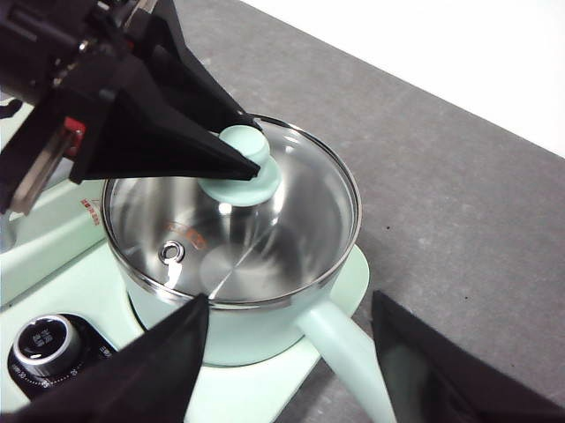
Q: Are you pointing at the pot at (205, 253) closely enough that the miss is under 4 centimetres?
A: no
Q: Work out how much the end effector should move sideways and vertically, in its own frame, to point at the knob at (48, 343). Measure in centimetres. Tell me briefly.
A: Move 14.7 centimetres to the left and 9.0 centimetres down.
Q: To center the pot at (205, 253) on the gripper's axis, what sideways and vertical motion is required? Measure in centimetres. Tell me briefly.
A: It's 5.8 centimetres to the left and 5.4 centimetres down.
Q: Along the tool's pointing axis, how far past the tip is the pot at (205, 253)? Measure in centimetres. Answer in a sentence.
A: The forward offset of the pot at (205, 253) from the gripper's fingertips along the gripper's axis is 13.9 centimetres.
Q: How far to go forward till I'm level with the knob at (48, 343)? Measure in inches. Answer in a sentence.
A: Only counting the approach direction, the knob at (48, 343) is forward of the fingertip plane by 3.6 inches.
